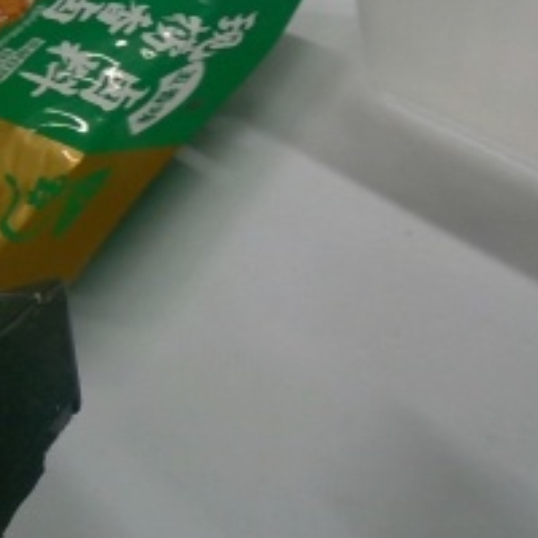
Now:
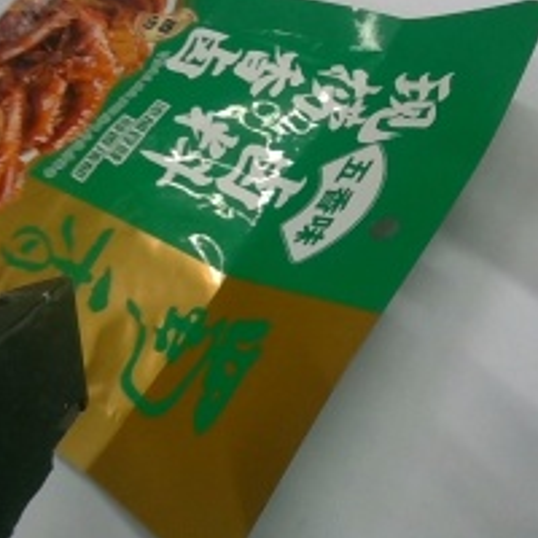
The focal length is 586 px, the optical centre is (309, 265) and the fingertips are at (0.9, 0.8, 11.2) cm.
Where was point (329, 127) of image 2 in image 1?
[169, 55]
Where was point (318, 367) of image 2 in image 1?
[140, 186]
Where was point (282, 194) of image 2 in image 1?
[130, 99]
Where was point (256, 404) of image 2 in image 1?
[96, 216]
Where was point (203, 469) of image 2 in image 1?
[56, 261]
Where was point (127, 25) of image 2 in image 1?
out of view
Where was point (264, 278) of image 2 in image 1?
[111, 148]
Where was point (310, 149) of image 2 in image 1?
[154, 68]
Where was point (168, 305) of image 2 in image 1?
[38, 175]
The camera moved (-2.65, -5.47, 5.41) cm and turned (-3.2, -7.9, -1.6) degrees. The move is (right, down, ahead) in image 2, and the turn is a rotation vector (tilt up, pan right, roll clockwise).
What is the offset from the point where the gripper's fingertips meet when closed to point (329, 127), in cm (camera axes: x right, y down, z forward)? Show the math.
In image 1: (169, 55)
Lens distortion: small
With the camera's turn undone = (169, 55) rotated by (3.2, 7.9, 1.6) degrees = (256, 20)
Parallax in y = 20 - 127 = -107 px
Pixels from centre = 20 - 265 = -245 px
Depth = (focal length × move down - pixels from centre × move ahead) / parallax = (586 × (-5.47) - (-245) × 5.41) / (-107) = (-3205.42 - (-1325.45)) / (-107) = -1879.97 / (-107) = 17.6 cm
Right of the camera = (x - centre x) × depth / focal length = (329 - 309) × 17.6 / 586 = 0.6 cm
Down from the camera = (y - centre y) × depth / focal length = (127 - 265) × 17.6 / 586 = -4.1 cm
From the fingertips = (right, down, depth) - fingertips = (0.6, -4.1, 17.6) - (0.9, 0.8, 11.2) = (-0.3, -4.9, 6.4) cm
Between the fingers? no
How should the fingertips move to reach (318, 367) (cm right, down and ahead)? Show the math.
In image 1: (140, 186)
Lens distortion: small
With the camera's turn undone = (140, 186) rotated by (3.2, 7.9, 1.6) degrees = (226, 152)
Parallax in y = 152 - 367 = -215 px
Pixels from centre = 152 - 265 = -113 px
Depth = (focal length × move down - pixels from centre × move ahead) / parallax = (586 × (-5.47) - (-113) × 5.41) / (-215) = (-3205.42 - (-611.33)) / (-215) = -2594.09 / (-215) = 12.1 cm
Right of the camera = (x - centre x) × depth / focal length = (318 - 309) × 12.1 / 586 = 0.2 cm
Down from the camera = (y - centre y) × depth / focal length = (367 - 265) × 12.1 / 586 = 2.1 cm
From the fingertips = (right, down, depth) - fingertips = (0.2, 2.1, 12.1) - (0.9, 0.8, 11.2) = (-0.7, 1.3, 0.9) cm
Between the fingers? maybe
